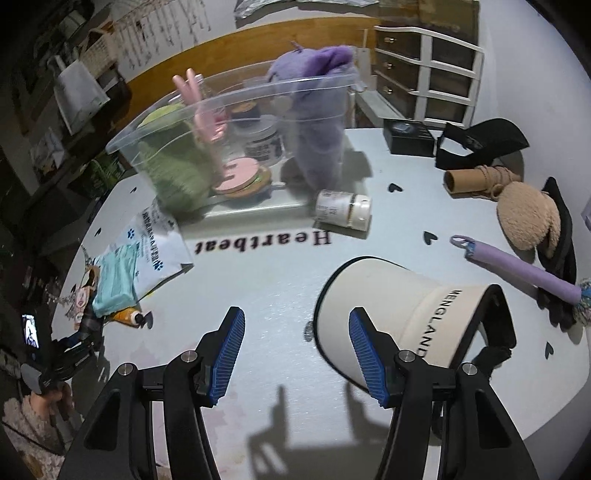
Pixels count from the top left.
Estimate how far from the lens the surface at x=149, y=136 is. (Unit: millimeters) 228mm
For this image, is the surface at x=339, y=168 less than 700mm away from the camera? yes
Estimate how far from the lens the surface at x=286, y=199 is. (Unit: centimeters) 38.1cm
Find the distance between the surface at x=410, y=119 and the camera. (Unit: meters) 0.493m
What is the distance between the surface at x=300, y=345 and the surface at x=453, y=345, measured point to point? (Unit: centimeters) 16.5cm
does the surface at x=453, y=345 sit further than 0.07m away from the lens yes
